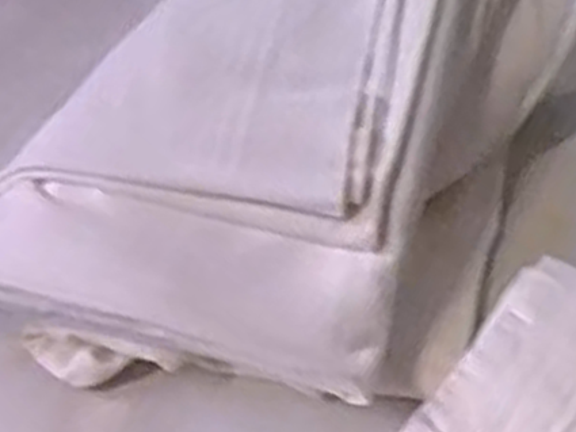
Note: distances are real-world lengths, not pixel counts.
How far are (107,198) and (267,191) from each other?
59mm

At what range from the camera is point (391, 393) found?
15.96 inches

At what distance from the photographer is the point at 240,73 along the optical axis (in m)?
0.420

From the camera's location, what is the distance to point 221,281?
0.391 m

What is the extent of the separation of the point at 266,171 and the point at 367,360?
0.078m

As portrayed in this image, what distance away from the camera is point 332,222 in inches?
15.69

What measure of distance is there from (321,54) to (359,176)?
5.5cm

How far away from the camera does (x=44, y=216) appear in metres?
0.397

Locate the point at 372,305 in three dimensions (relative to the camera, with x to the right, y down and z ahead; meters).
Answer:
(0.030, 0.031, 0.391)

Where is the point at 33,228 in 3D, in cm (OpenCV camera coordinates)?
(-9.2, 0.4, 39.6)

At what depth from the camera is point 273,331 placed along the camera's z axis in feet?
1.260

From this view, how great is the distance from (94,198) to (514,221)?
0.598ft

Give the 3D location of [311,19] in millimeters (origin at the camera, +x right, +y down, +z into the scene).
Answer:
(9, -79, 430)

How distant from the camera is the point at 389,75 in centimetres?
42.2

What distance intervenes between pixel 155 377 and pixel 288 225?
7.8 cm

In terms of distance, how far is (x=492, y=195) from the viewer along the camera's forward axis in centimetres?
47.2

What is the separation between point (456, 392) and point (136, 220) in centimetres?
13.1

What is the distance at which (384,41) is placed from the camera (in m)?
0.427
